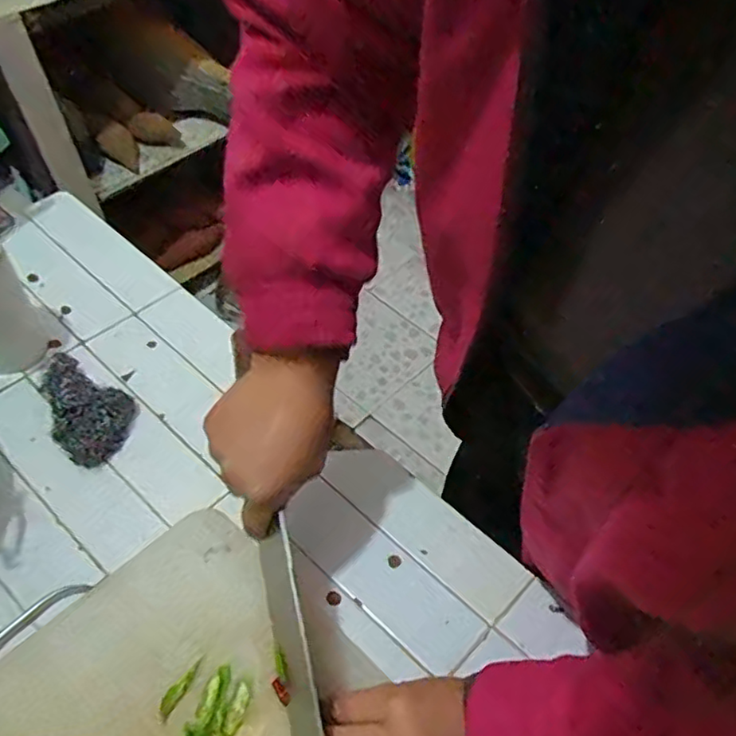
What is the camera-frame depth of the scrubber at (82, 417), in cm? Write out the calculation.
Edge pixels: (40, 376), (129, 436)
Physical span across the view ≈ 9.6 cm
Span in the image = √((129 - 40)² + (436 - 376)²) = 107 px
Focal length ≈ 620 px
Depth = focal length · physical span / span in the image = 620 · 9.6 / 107 = 55.6 cm
